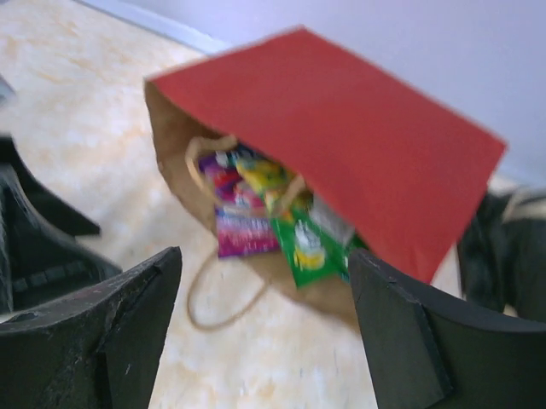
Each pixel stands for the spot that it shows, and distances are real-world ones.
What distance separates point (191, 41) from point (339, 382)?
583 mm

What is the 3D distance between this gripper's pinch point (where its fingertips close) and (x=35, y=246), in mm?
171

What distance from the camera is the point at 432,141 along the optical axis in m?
0.345

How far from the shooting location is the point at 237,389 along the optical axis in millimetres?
322

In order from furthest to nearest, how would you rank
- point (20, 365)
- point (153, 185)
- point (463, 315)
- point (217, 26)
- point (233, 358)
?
point (217, 26) > point (153, 185) > point (233, 358) > point (463, 315) > point (20, 365)

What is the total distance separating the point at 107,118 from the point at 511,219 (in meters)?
0.552

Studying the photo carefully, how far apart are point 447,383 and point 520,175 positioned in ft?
1.989

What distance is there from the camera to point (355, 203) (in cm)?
29.1

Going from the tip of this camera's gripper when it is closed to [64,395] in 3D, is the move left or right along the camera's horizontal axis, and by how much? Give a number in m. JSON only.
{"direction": "left", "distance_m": 0.037}

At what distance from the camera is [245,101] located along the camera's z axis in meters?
0.347

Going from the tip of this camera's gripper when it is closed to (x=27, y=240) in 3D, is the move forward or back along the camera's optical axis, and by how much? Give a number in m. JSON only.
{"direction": "forward", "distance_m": 0.067}

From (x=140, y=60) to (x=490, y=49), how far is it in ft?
1.717

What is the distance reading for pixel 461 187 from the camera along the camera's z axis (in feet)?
1.044

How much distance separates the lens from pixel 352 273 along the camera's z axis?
0.140 meters

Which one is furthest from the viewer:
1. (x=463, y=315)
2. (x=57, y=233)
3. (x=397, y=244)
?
(x=397, y=244)

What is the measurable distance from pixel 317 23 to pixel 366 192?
0.339 metres

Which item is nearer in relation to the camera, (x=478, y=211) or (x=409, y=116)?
(x=409, y=116)

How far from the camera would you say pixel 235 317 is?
0.356 m

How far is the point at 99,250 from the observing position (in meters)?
0.375

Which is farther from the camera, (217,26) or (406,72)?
(217,26)

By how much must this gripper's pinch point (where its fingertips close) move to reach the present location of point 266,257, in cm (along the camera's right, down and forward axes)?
(-0.4, 3.9, 24.1)

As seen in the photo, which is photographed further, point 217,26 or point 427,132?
point 217,26

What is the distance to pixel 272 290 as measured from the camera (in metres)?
0.378

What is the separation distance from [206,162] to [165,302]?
31.9 centimetres

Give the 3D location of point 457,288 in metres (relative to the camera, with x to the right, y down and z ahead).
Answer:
(0.229, 0.101, 0.410)

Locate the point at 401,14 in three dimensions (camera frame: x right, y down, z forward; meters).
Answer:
(0.175, -0.263, 0.452)

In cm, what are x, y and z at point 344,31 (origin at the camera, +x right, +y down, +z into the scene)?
(10.7, -26.4, 49.9)
